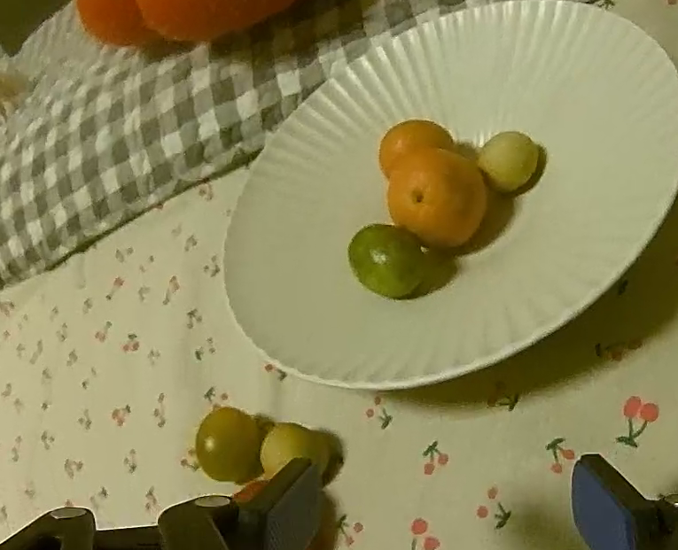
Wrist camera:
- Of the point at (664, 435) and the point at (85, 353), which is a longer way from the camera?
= point at (85, 353)
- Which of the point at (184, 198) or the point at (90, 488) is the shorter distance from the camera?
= point at (90, 488)
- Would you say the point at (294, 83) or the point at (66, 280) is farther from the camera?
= point at (66, 280)
